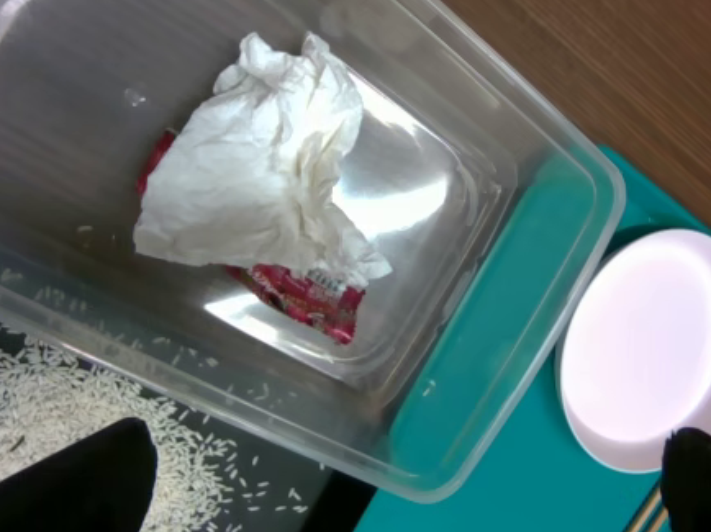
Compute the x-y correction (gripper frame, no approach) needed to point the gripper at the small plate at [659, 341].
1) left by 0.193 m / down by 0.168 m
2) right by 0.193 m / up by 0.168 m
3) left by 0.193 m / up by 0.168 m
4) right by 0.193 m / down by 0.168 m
4
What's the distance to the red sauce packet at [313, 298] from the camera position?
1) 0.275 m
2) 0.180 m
1
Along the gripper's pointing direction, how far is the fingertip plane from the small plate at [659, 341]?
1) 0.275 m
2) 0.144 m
1
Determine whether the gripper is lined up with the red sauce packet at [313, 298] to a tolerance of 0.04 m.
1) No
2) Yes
1
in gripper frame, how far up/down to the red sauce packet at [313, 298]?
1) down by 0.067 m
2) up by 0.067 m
1
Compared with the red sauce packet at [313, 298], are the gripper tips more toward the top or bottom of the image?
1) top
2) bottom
2
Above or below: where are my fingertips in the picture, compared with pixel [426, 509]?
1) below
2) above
2
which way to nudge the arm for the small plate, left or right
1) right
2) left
1
